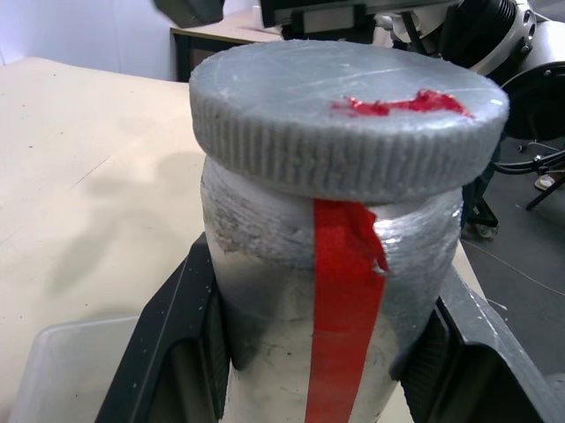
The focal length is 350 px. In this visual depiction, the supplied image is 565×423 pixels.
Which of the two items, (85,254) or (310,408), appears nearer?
(310,408)

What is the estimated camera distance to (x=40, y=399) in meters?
0.178

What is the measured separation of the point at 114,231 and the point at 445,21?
0.298 m

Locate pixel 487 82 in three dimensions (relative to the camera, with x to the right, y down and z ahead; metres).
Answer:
(0.037, -0.024, 0.062)

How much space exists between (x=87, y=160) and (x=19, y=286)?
18.5cm

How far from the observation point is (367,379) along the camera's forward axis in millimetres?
65

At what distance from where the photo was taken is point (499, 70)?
24.4 centimetres

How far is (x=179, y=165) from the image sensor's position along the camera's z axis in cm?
39.8

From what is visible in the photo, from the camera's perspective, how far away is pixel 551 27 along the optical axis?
0.242 m

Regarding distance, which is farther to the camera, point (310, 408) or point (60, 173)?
point (60, 173)

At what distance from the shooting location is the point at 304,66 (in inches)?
2.44

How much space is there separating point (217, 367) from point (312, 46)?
0.218ft

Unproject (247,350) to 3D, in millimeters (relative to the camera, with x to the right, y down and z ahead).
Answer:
(-7, 26, 67)

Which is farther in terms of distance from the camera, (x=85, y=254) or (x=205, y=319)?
(x=85, y=254)

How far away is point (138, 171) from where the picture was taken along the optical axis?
37.8 cm

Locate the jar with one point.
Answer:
(336, 300)

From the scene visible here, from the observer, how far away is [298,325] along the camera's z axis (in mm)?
58

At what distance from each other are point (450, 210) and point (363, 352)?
1.12 inches
